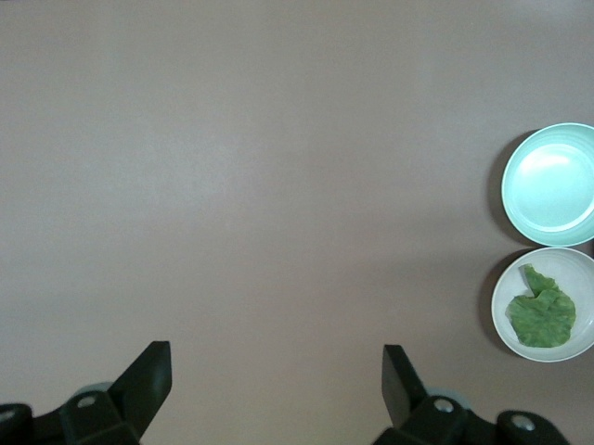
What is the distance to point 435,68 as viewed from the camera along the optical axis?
580 millimetres

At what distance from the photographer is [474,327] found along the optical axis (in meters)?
0.623

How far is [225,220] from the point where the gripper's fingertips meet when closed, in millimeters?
470

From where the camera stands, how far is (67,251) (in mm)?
625

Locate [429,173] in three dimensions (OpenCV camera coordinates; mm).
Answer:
(215, -88, 598)

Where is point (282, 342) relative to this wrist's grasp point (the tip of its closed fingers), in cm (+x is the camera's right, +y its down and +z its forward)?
(-2.0, 14.3, 46.9)

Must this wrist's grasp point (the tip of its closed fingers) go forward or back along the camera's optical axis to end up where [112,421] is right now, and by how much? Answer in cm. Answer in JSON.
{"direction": "back", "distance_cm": 6.7}

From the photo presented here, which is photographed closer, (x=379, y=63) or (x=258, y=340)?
(x=379, y=63)

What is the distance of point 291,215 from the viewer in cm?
61.0

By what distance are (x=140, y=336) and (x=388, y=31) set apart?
668 mm

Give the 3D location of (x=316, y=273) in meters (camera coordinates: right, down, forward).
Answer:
(0.029, 0.082, 0.619)

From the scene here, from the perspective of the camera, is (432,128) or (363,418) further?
(363,418)

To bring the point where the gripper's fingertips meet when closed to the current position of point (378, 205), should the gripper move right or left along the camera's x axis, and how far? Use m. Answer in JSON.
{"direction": "right", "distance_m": 0.142}

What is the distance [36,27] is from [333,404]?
815 mm

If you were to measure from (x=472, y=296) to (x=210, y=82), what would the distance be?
573 mm

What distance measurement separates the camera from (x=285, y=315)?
628mm

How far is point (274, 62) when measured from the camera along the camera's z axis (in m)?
0.585

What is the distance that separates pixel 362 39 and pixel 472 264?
0.418 metres

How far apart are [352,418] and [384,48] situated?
640mm

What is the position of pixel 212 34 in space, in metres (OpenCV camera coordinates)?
(-0.143, -0.313, 0.582)

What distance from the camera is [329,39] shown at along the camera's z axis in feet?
1.901

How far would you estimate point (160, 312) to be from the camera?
633 mm

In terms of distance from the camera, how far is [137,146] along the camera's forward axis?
0.603 metres

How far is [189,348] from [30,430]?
57.5 cm

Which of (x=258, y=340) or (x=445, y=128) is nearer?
(x=445, y=128)
